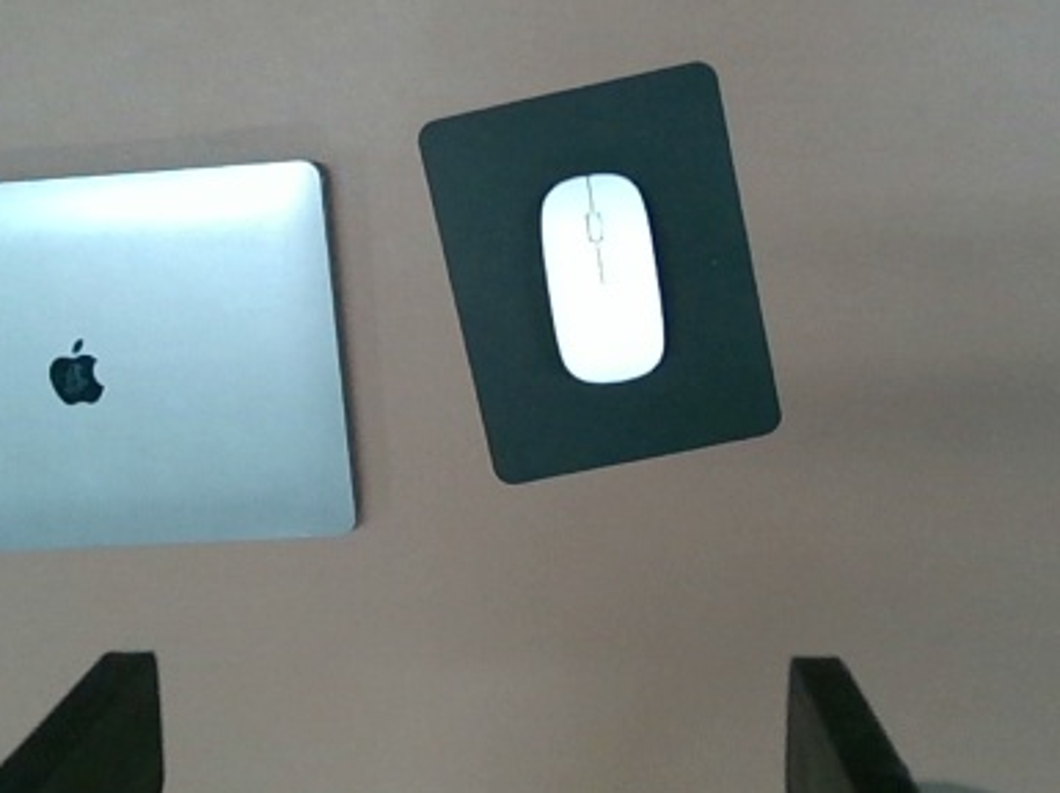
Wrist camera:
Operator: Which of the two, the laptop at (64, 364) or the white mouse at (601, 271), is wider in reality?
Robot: The laptop
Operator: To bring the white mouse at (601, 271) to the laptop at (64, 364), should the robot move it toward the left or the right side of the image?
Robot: Left
